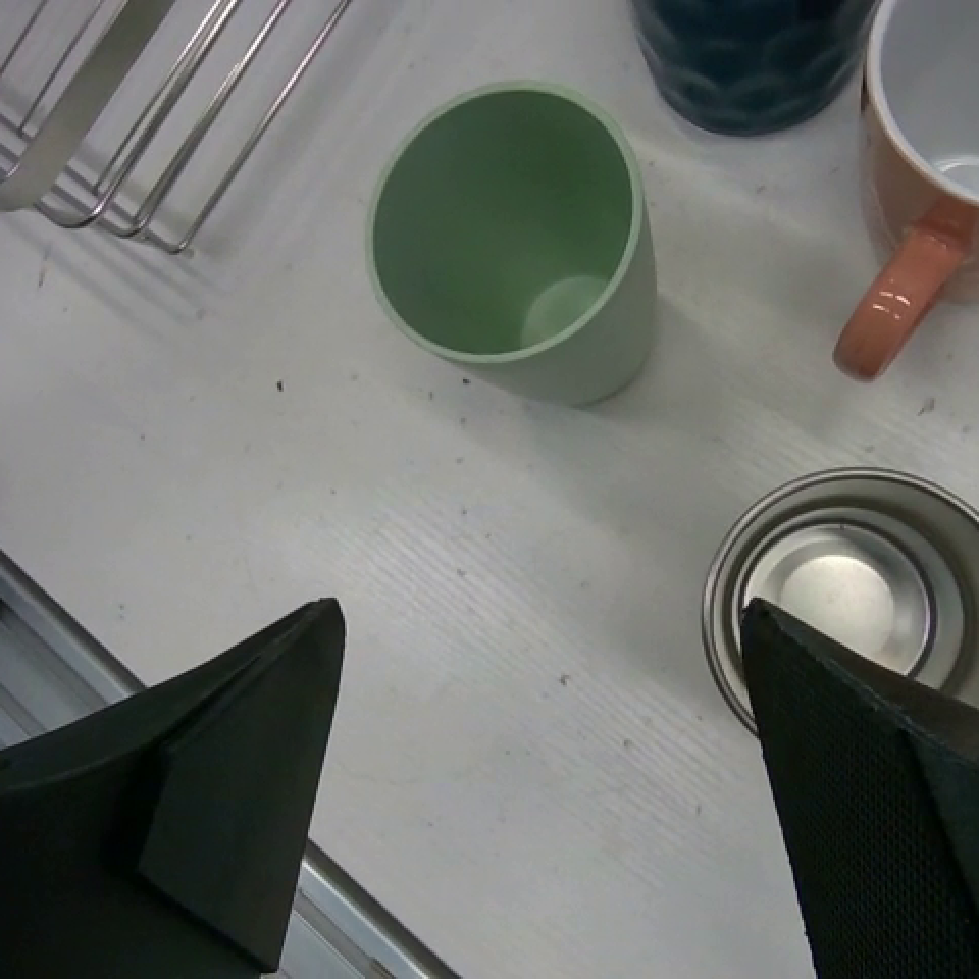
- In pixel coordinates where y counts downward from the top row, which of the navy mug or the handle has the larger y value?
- The handle
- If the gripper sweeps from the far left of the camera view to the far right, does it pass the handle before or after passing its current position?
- After
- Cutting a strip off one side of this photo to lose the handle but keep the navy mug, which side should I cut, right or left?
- Right
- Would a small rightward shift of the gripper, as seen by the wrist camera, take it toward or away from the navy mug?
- Toward
